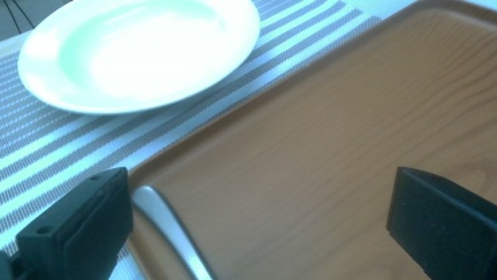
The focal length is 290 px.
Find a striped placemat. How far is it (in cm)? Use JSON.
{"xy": [24, 148], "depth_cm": 23.0}
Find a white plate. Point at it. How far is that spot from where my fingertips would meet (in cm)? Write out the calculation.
Where the fingertips would meet: pixel (254, 181), depth: about 11.4 cm
White plate: pixel (120, 57), depth: about 28.5 cm
Ahead = object depth - fingertip depth = 28.5 - 11.4 = 17.1 cm
Right of the fingertips: about -11.7 cm
Down from the fingertips: about -11.0 cm
Distance = sqrt(ahead^2 + right^2 + down^2) = sqrt(17.1^2 + (-11.7)^2 + (-11.0)^2) = 23.5 cm
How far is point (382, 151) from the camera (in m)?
0.20
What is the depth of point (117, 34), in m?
0.30
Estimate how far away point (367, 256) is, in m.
0.16
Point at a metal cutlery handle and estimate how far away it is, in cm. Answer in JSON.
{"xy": [149, 202], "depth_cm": 18.9}
